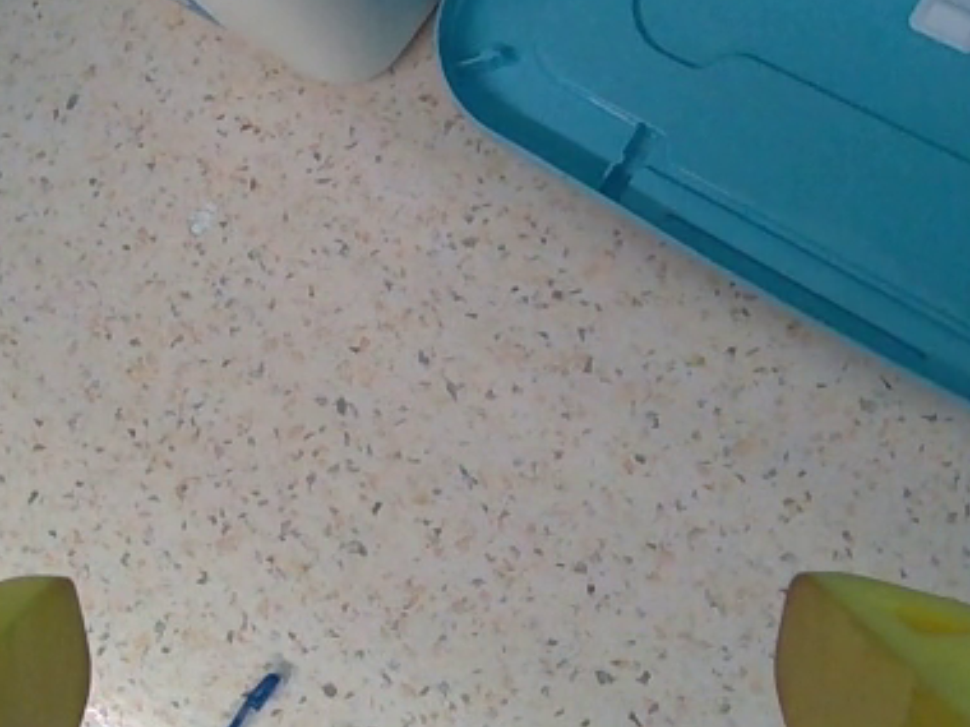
Prompt: do i go right to grab the lid at [871, 14]? (Y/N)
Response: Y

